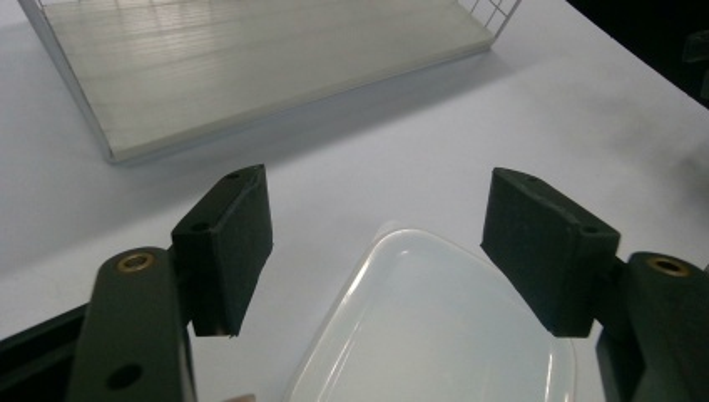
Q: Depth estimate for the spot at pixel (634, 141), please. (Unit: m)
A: 0.391 meters
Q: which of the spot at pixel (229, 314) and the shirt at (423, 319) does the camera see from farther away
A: I can't tell, because I don't see any shirt.
